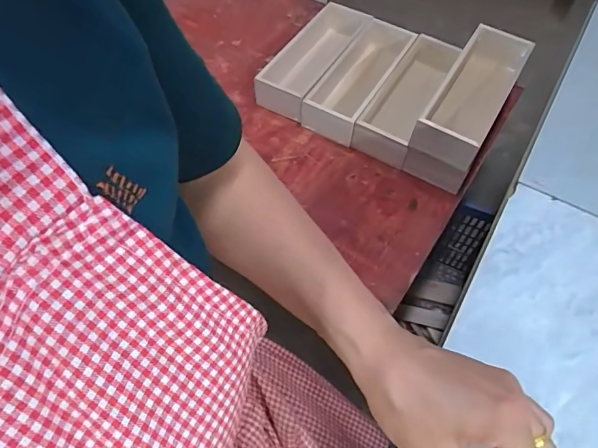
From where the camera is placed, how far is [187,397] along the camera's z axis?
0.147 meters

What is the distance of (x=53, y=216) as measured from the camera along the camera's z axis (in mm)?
122

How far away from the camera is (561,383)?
346 mm

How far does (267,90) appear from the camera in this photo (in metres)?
0.781

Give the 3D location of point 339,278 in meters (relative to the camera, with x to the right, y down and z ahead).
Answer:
(0.026, 0.036, 0.282)

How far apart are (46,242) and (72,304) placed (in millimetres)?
20

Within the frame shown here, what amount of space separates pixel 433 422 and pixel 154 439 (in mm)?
161

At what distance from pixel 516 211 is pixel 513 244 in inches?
1.55

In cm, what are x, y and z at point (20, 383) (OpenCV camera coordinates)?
(-7.5, 4.3, 11.7)

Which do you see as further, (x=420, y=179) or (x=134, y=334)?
(x=420, y=179)

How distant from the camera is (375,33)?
2.904ft

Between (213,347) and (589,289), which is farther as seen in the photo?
(589,289)

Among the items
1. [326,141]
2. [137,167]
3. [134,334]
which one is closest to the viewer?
[134,334]

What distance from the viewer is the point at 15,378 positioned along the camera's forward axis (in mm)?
116

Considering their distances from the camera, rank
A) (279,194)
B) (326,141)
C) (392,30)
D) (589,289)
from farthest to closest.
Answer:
(392,30) > (326,141) > (589,289) > (279,194)

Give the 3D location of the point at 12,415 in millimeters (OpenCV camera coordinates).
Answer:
(-77, 52, 116)

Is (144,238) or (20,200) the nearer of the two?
(20,200)

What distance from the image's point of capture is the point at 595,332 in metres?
0.366

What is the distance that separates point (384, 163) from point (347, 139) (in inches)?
3.11

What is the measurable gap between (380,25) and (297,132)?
0.980ft

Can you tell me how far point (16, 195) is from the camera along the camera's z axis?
4.64 inches

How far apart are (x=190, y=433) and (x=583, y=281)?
0.381 m

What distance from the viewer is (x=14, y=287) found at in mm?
117
